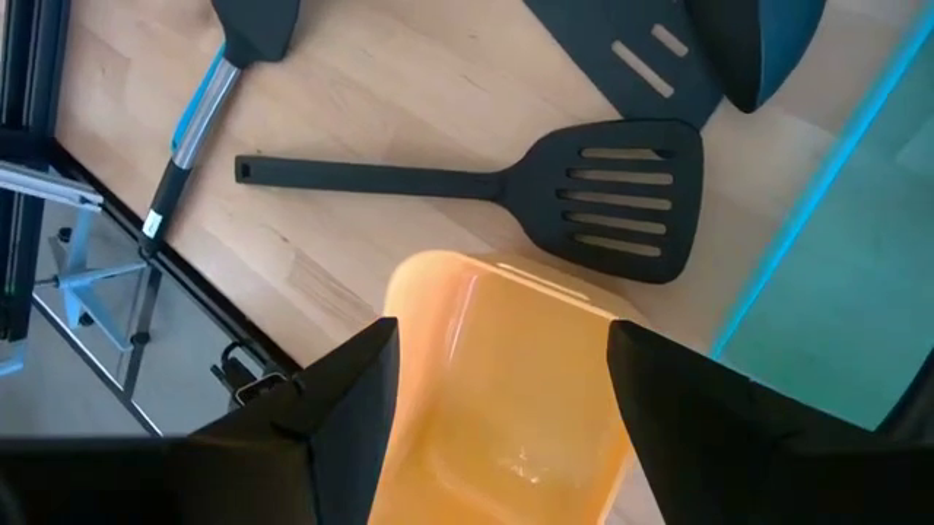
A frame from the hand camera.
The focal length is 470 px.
Counting only the direction the gripper points, the black slotted turner at (x=482, y=181) is ahead of the jaw tips by 20 centimetres.
